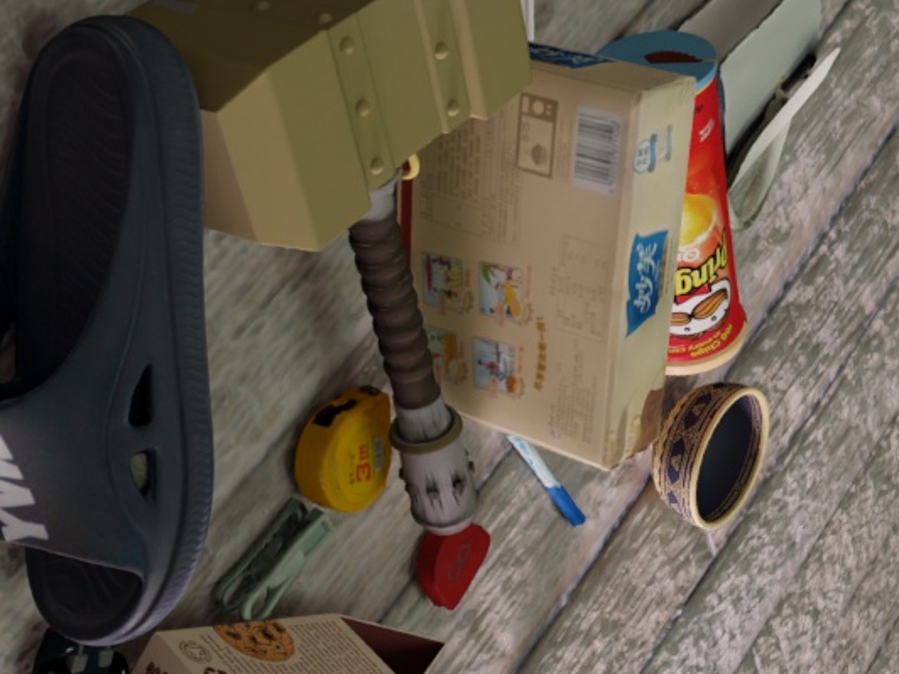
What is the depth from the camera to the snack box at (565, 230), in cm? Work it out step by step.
Opposite edges: (560, 49), (522, 439)
Actual size across the view ≈ 21.1 cm
Size in pixels = √((560 - 522)² + (439 - 49)²) = 392 px
Focal length ≈ 1550 px
Depth = focal length · actual size / size in pixels = 1550 · 21.1 / 392 = 83.4 cm
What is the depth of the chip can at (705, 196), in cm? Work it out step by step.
Opposite edges: (653, 32), (723, 365)
Actual size across the view ≈ 22.2 cm
Size in pixels = √((723 - 653)² + (365 - 32)²) = 340 px
Depth = focal length · actual size / size in pixels = 1550 · 22.2 / 340 = 101.2 cm
